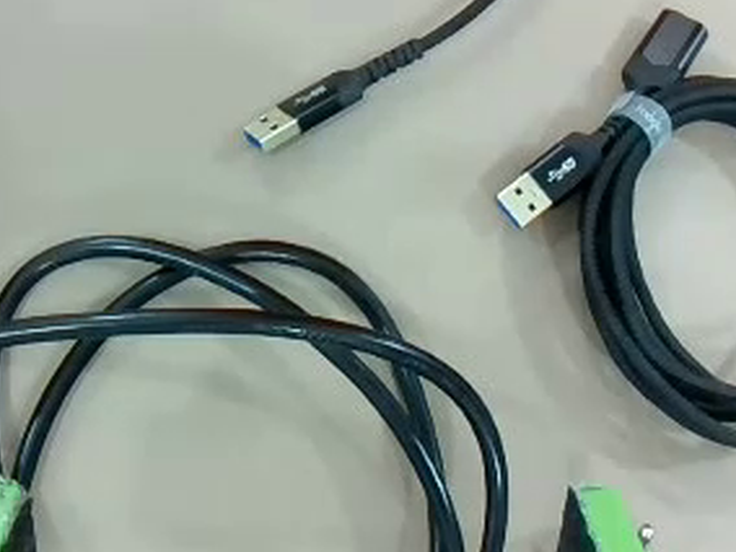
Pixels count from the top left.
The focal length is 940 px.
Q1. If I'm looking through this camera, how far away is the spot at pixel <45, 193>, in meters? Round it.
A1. 0.25 m

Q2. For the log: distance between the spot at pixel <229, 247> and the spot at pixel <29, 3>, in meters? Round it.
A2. 0.09 m

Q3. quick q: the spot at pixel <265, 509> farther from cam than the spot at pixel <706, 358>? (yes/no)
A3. No

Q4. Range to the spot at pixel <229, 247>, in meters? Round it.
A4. 0.25 m

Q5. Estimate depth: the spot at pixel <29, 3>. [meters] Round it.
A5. 0.25 m

